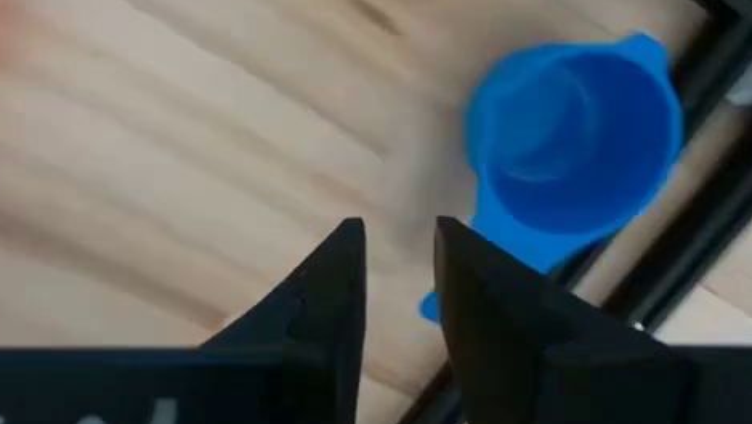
> Hey, how wide's the blue cup? Answer in cm. Format: JSON
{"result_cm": 8.3}
> Tell me the distance from the viewpoint to the blue cup. Answer in cm. Format: JSON
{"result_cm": 24.8}
